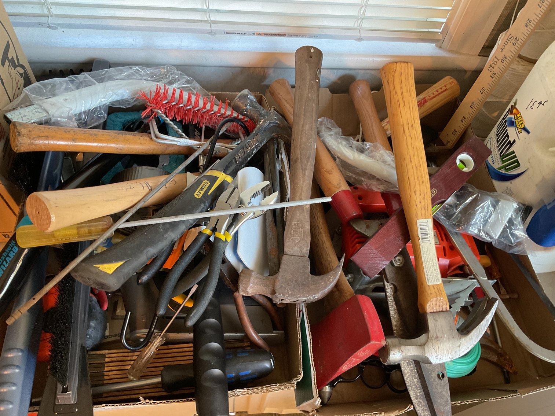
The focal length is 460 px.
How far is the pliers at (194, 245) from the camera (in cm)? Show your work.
Edges: (237, 191), (155, 313)
Actual size parallel to the image plane ≈ 17.8 cm
Apparent size = √((237 - 155)² + (313 - 191)²) = 147 px
Distance from the camera = focal length · actual size / apparent size = 460 · 17.8 / 147 = 55.7 cm
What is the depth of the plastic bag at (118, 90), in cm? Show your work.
Edges: (7, 115), (194, 80)
Actual size parallel to the image plane ≈ 25.1 cm
Apparent size = √((194 - 7)² + (115 - 80)²) = 190 px
Distance from the camera = focal length · actual size / apparent size = 460 · 25.1 / 190 = 60.8 cm
